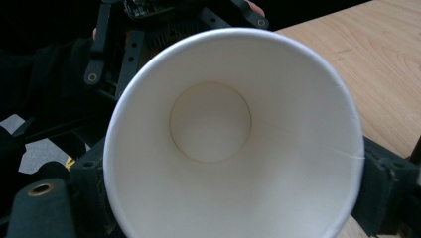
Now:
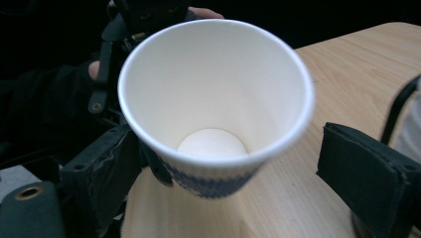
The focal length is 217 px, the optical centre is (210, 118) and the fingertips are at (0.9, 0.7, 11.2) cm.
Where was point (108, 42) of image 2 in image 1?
[107, 4]
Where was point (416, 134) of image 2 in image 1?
out of view
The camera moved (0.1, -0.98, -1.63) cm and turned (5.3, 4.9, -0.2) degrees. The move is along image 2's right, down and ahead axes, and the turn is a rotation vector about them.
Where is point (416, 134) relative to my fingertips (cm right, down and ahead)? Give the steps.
In image 1: out of view, so can't triangulate
Depth ≈ 11.9 cm
Right of the camera ≈ 11.5 cm
Down from the camera ≈ 0.9 cm
From the fingertips = (right, down, depth) - fingertips = (11.5, 0.9, 11.9) - (0.9, 0.7, 11.2) = (10.6, 0.2, 0.7) cm
Between the fingers? no
